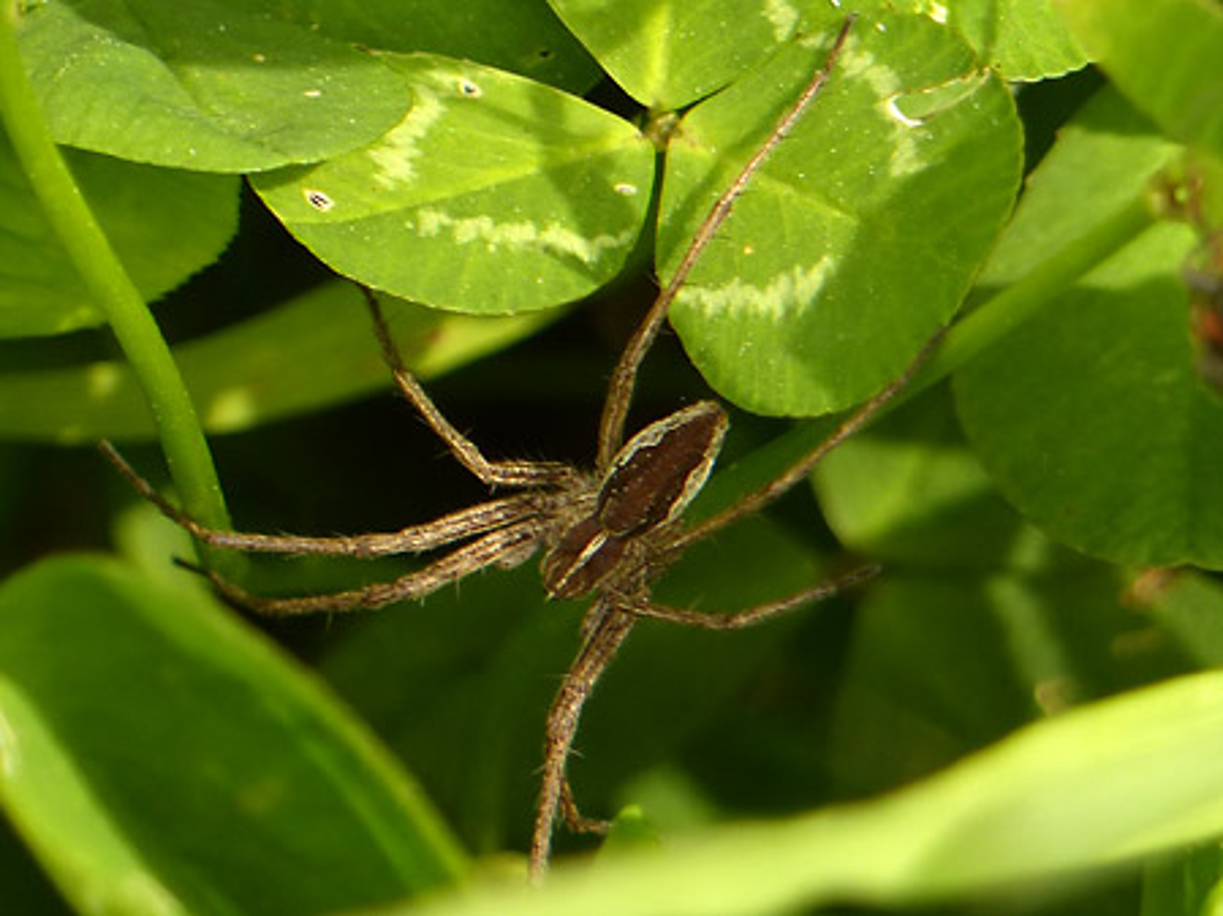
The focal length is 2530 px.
[request] What depth does the camera see the green stem at pixel <949, 349> at?
A: 120 millimeters
B: 204 millimeters
[reply] A: 120 millimeters
[request] What depth does the camera see the brown spider at pixel <569, 520> at?
A: 139 millimeters
B: 263 millimeters
[reply] A: 139 millimeters
[request] Can you estimate how wide the brown spider at pixel <569, 520> actually is?
A: 8 millimeters
B: 37 millimeters
C: 17 millimeters
[reply] B: 37 millimeters
